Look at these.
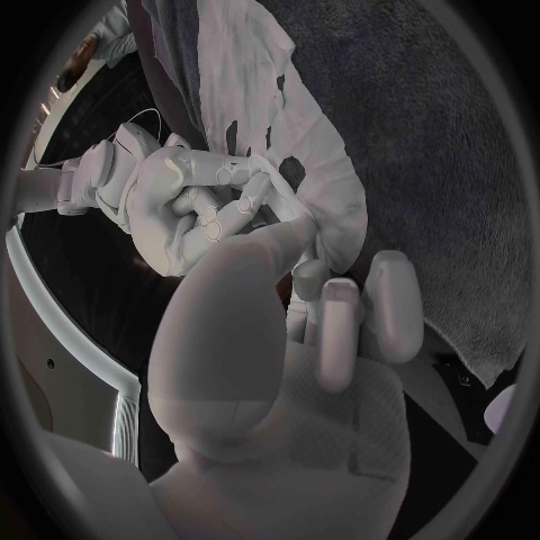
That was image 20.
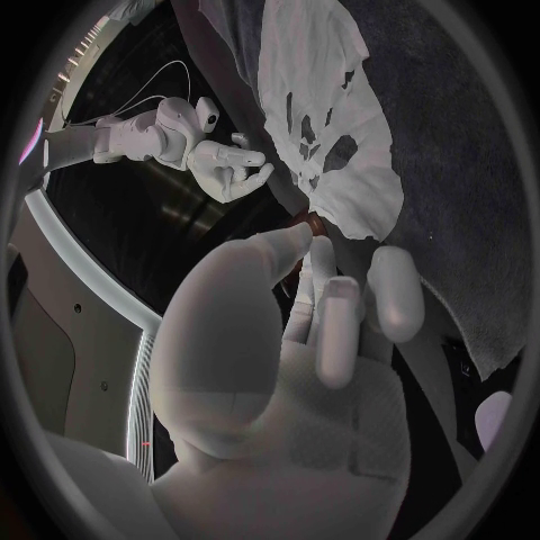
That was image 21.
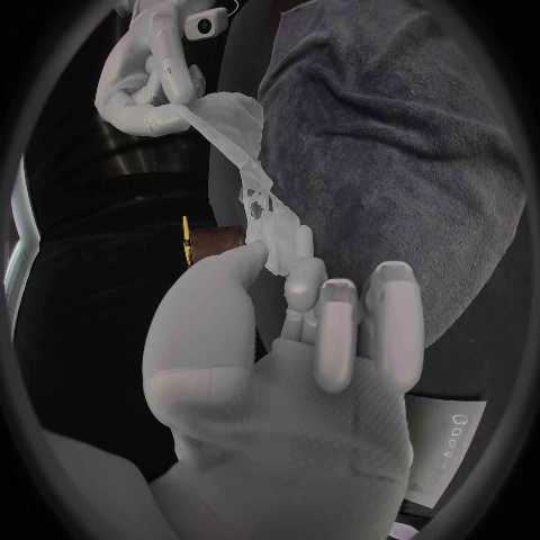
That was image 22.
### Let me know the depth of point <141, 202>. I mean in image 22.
About 0.759 meters.

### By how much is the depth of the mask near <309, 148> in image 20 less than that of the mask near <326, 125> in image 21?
0.028 meters.

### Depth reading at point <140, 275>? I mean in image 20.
About 0.831 meters.

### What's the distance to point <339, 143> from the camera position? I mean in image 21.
About 0.101 meters.

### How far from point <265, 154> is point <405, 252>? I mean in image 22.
About 0.201 meters.

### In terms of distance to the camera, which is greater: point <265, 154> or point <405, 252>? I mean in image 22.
Point <265, 154>.

